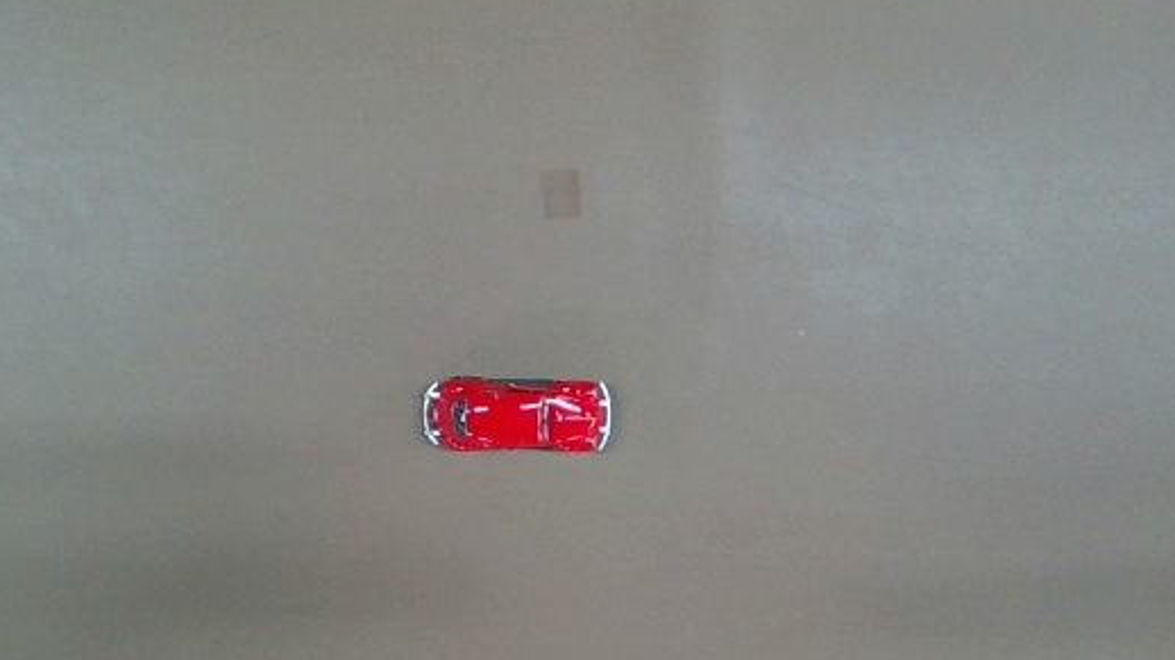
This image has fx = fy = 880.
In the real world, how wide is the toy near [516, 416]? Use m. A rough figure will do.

0.04m.

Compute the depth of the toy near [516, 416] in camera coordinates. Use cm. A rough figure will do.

54cm.

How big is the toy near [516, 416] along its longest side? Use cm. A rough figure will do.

12cm.

